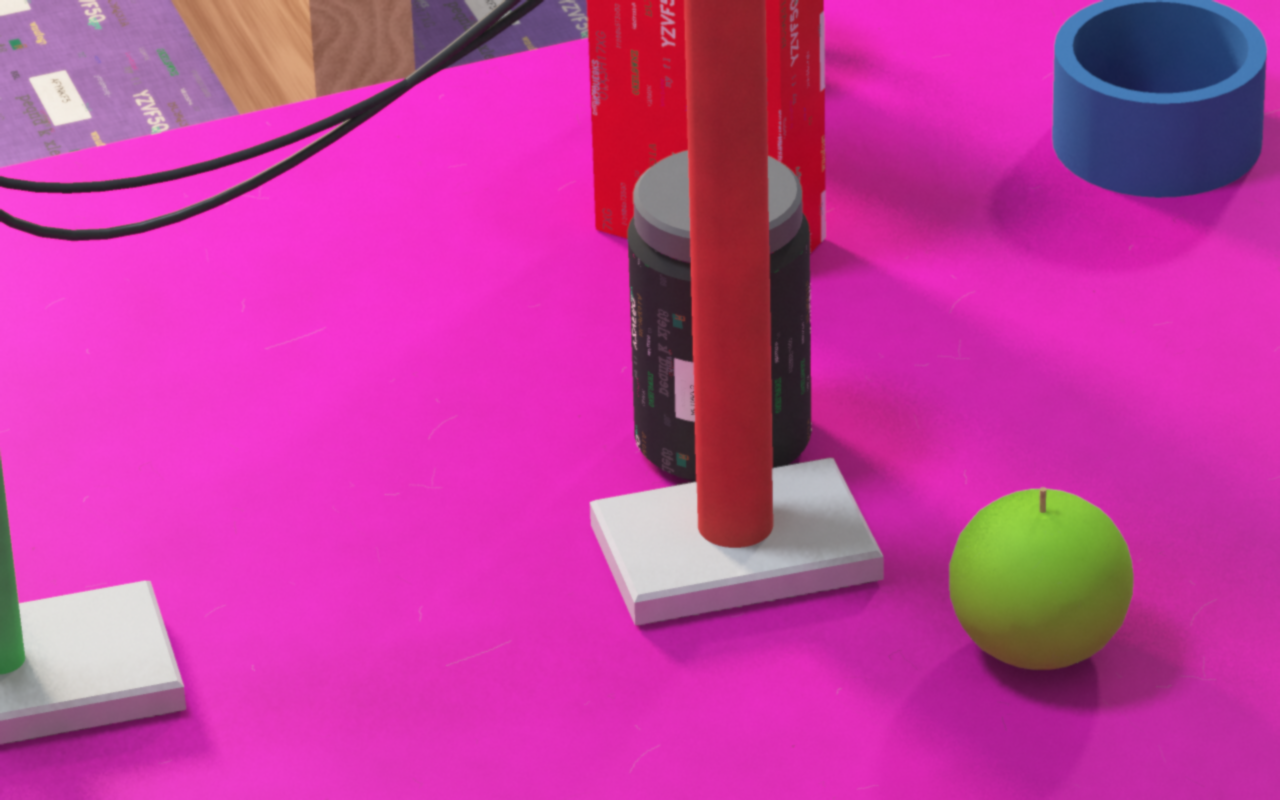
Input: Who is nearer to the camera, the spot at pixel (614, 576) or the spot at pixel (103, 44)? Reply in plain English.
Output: The spot at pixel (614, 576) is the nearer one.
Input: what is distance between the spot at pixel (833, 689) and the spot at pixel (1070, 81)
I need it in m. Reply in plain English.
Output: Roughly 0.38 metres in a straight line.
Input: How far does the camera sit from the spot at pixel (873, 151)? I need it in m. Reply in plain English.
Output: About 2.29 metres from the camera.
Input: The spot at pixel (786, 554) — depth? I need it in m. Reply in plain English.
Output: The spot at pixel (786, 554) sits about 2.03 metres away.
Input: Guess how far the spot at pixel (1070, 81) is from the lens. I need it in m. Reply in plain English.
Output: Roughly 2.25 metres from the viewpoint.
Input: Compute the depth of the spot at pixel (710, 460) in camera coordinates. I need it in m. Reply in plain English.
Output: Somewhere near 2.01 metres.
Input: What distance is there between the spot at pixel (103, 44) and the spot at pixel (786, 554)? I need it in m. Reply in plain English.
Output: That's roughly 1.72 metres.
